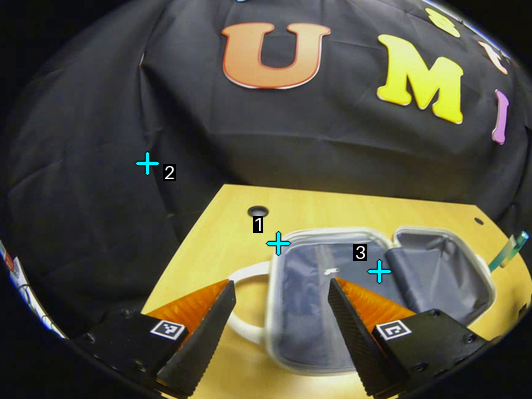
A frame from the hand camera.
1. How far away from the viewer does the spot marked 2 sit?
514mm
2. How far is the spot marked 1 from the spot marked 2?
507mm
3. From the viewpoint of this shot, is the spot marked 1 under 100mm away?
no
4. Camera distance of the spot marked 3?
237mm
